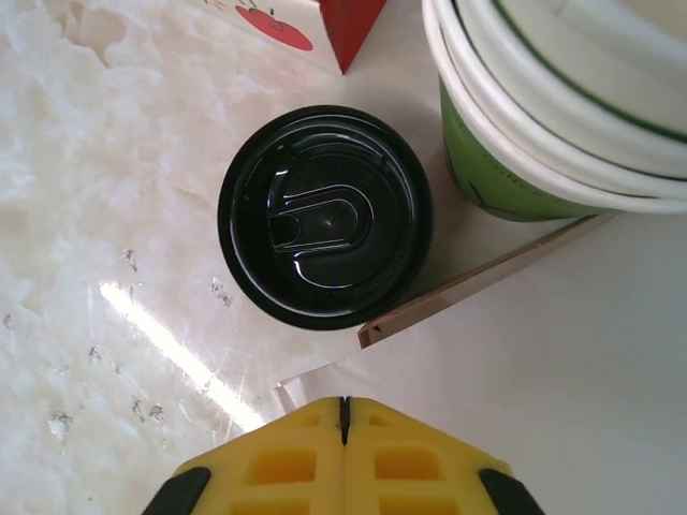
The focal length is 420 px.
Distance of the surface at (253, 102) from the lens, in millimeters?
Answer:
Somewhere near 213 millimeters.
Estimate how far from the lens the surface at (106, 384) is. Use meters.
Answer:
0.217 meters or so.
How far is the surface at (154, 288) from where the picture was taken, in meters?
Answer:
It's about 0.216 meters away.
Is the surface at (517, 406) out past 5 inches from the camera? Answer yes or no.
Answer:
Yes
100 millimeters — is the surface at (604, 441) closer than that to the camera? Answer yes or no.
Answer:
No
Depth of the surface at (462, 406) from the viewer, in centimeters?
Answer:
Around 19.0 centimeters.
